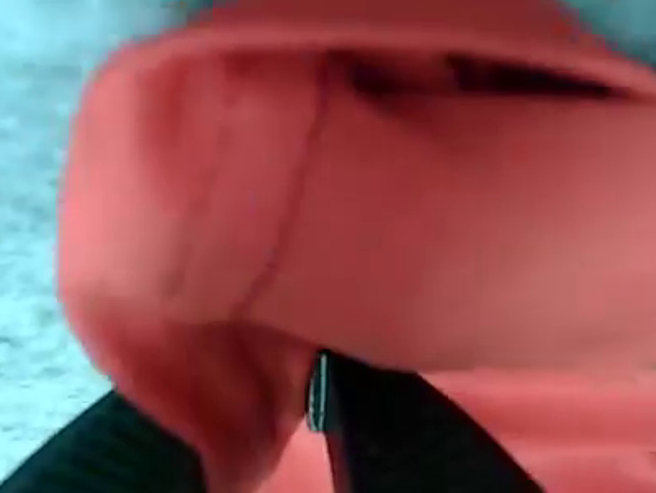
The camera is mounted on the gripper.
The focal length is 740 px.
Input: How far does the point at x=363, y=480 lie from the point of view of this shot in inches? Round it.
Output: Roughly 4 inches.
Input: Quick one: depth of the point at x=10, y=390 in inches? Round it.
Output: 5 inches.
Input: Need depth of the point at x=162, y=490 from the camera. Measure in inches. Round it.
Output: It's 3 inches away.
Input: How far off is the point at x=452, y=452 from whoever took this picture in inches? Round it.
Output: It's about 4 inches away.
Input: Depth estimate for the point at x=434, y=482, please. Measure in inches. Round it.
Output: The depth is 3 inches.
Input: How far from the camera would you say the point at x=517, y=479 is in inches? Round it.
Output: Close to 4 inches.
